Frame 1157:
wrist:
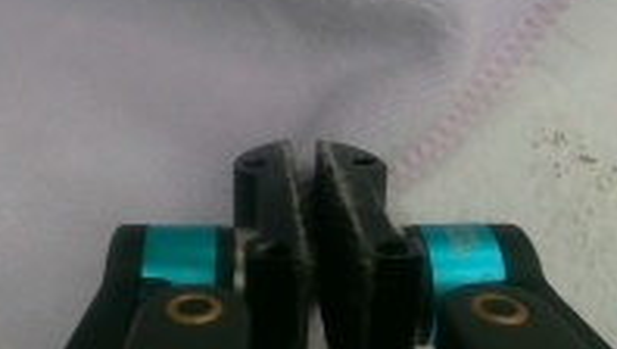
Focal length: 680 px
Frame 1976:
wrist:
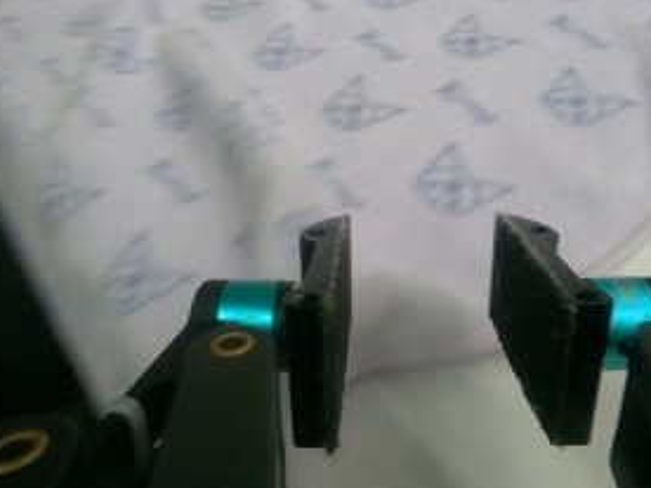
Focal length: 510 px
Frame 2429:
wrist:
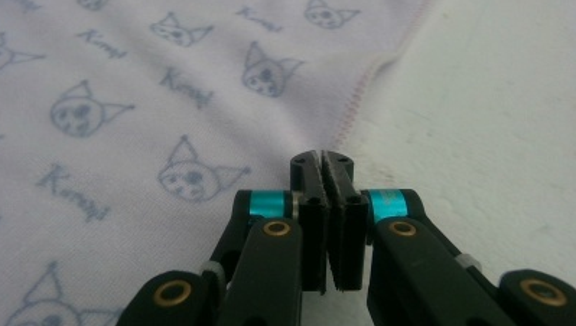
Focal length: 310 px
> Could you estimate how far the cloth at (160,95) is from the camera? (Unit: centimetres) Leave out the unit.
13.5
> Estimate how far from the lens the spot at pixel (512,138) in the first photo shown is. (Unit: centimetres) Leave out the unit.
12.7
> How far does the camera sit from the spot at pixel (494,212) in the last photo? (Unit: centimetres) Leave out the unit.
11.4
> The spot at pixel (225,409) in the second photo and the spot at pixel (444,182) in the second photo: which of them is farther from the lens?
spot at pixel (444,182) in the second photo
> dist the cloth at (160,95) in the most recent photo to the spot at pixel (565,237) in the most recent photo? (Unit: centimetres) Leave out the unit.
16.5
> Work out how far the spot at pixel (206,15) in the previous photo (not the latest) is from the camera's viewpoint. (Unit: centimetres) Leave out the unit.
25.1
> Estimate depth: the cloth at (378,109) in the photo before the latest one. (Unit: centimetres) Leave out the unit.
19.3
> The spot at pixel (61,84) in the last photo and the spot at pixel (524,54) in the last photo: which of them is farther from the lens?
spot at pixel (524,54) in the last photo
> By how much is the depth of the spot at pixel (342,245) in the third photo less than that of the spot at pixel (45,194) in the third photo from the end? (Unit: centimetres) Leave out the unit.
2.3
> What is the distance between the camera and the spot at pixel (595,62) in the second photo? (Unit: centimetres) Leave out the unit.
18.8
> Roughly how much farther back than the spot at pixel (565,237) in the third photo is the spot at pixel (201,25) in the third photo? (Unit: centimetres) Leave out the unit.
5.0
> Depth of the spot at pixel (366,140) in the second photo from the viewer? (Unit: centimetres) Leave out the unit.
18.4
